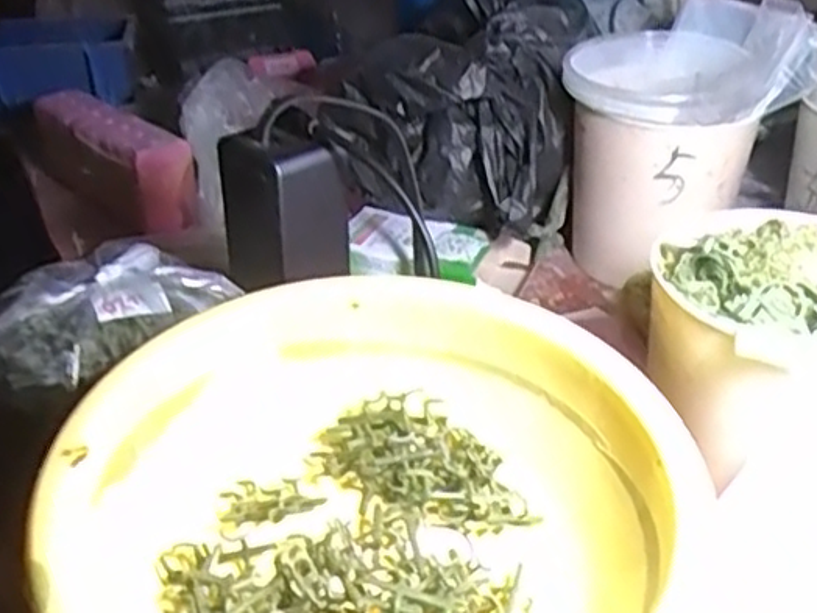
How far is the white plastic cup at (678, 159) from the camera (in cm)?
58.3
